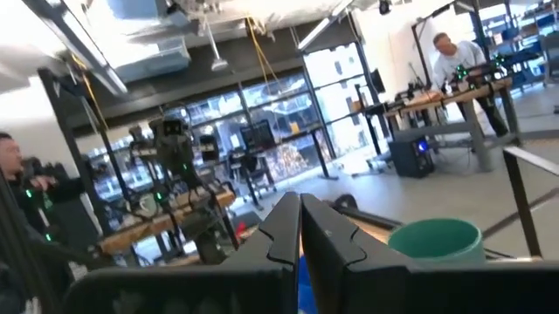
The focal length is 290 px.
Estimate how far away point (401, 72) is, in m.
4.354
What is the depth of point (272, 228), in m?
0.075
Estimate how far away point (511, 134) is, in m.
3.298
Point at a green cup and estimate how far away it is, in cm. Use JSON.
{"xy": [441, 240], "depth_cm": 28.0}
